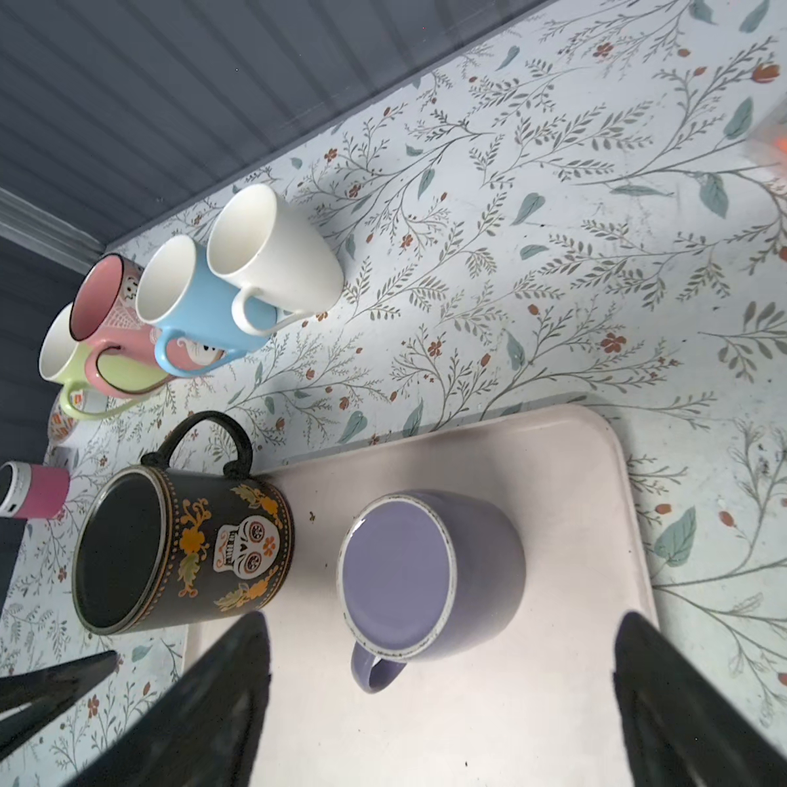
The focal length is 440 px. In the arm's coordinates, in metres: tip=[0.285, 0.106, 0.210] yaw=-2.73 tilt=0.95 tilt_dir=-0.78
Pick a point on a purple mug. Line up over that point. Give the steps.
Purple mug: pixel (432, 561)
Going straight down, the gripper lands at: (593, 597)
Offset right in the picture ≈ -0.061 m
Offset up in the picture ≈ 0.018 m
Picture right, in the arm's axes = (cos(yaw), sin(yaw)) = (cos(-2.73), sin(-2.73)) = (-0.916, -0.400)
Picture up, in the arm's axes = (-sin(yaw), cos(yaw)) = (0.400, -0.916)
Move = offset right · picture right + offset up · picture up = -0.061 · (-0.916, -0.400) + 0.018 · (0.400, -0.916) = (0.063, 0.008) m
Target = tip + move = (0.285, 0.106) + (0.063, 0.008) = (0.348, 0.114) m
Distance to move = √(0.063² + 0.008²) = 0.064 m
Lined up to begin with (within 0.02 m)? 0.064 ≥ 0.02, so no
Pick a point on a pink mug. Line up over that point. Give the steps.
Pink mug: pixel (108, 326)
Going straight down, the gripper lands at: (593, 597)
Offset right in the picture ≈ -0.382 m
Offset up in the picture ≈ 0.212 m
Picture right, in the arm's axes = (cos(yaw), sin(yaw)) = (cos(-2.73), sin(-2.73)) = (-0.916, -0.400)
Picture up, in the arm's axes = (-sin(yaw), cos(yaw)) = (0.400, -0.916)
Move = offset right · picture right + offset up · picture up = -0.382 · (-0.916, -0.400) + 0.212 · (0.400, -0.916) = (0.435, -0.041) m
Target = tip + move = (0.285, 0.106) + (0.435, -0.041) = (0.720, 0.065) m
Distance to move = √(0.435² + (-0.041)²) = 0.437 m
Lined up to begin with (within 0.02 m)? 0.437 ≥ 0.02, so no
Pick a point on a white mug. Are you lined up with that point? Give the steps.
White mug: pixel (270, 252)
Going straight down, the gripper lands at: (593, 597)
Offset right in the picture ≈ -0.200 m
Offset up in the picture ≈ 0.235 m
Picture right, in the arm's axes = (cos(yaw), sin(yaw)) = (cos(-2.73), sin(-2.73)) = (-0.916, -0.400)
Picture up, in the arm's axes = (-sin(yaw), cos(yaw)) = (0.400, -0.916)
Move = offset right · picture right + offset up · picture up = -0.200 · (-0.916, -0.400) + 0.235 · (0.400, -0.916) = (0.277, -0.135) m
Target = tip + move = (0.285, 0.106) + (0.277, -0.135) = (0.562, -0.029) m
Distance to move = √(0.277² + (-0.135)²) = 0.308 m
Lined up (within 0.02 m)? 0.308 ≥ 0.02, so no
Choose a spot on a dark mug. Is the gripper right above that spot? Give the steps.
Dark mug: pixel (187, 539)
Going straight down, the gripper lands at: (593, 597)
Offset right in the picture ≈ -0.236 m
Offset up in the picture ≈ 0.033 m
Picture right, in the arm's axes = (cos(yaw), sin(yaw)) = (cos(-2.73), sin(-2.73)) = (-0.916, -0.400)
Picture up, in the arm's axes = (-sin(yaw), cos(yaw)) = (0.400, -0.916)
Move = offset right · picture right + offset up · picture up = -0.236 · (-0.916, -0.400) + 0.033 · (0.400, -0.916) = (0.229, 0.064) m
Target = tip + move = (0.285, 0.106) + (0.229, 0.064) = (0.514, 0.170) m
Distance to move = √(0.229² + 0.064²) = 0.238 m
Lined up (within 0.02 m)? 0.238 ≥ 0.02, so no
